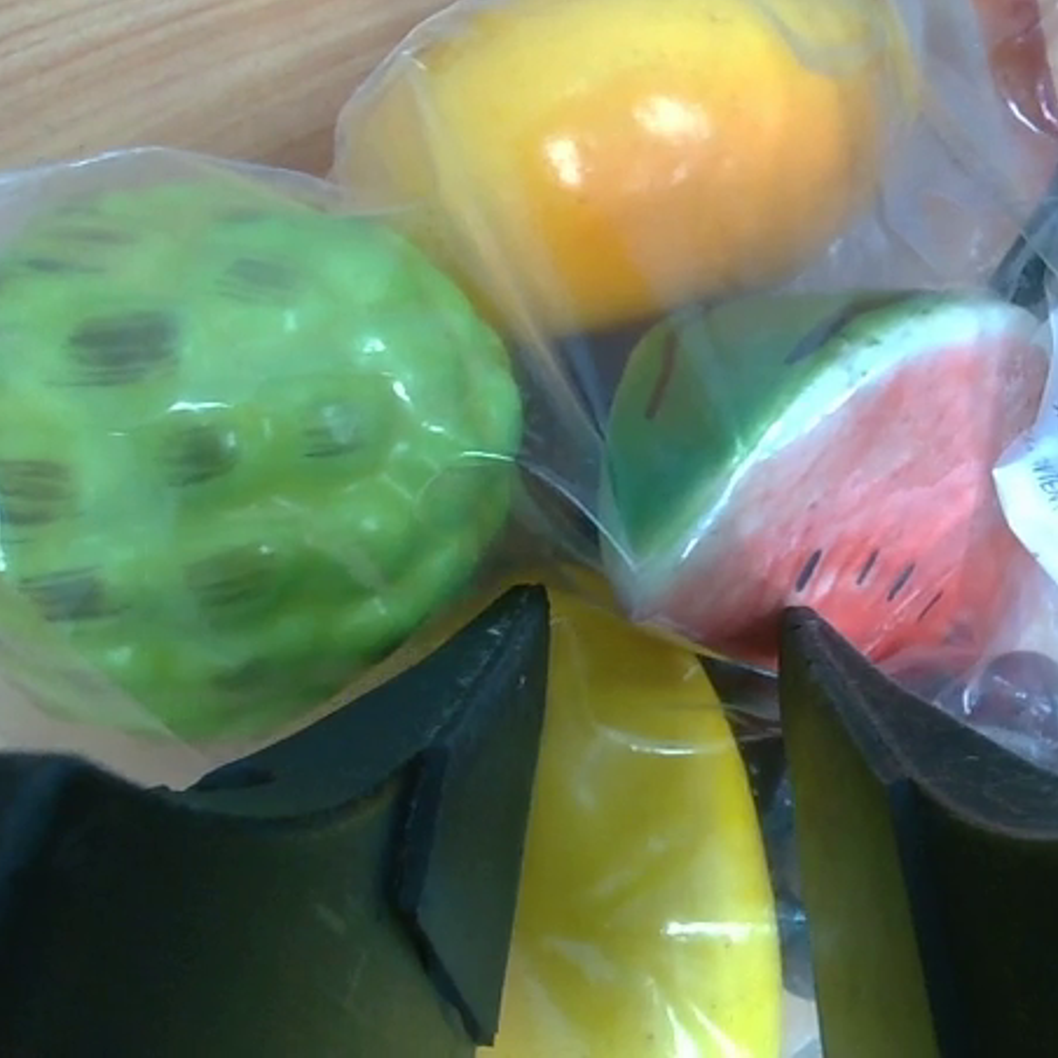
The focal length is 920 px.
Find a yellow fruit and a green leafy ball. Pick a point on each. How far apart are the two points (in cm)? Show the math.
Yellow fruit: at (642, 951), depth ≈ 12.6 cm
Green leafy ball: at (216, 424), depth ≈ 11.0 cm
Difference across the image ≈ 8.8 cm
Depth difference = 12.6 - 11.0 = 1.6 cm
Straight-line distance = sqrt(difference across the image^2 + depth difference^2) = sqrt(8.8^2 + 1.6^2) = 8.9 cm
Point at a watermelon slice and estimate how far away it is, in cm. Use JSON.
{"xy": [804, 448], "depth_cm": 12.9}
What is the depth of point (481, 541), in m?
0.134
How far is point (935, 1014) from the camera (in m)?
0.068
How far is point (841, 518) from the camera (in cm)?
13.9
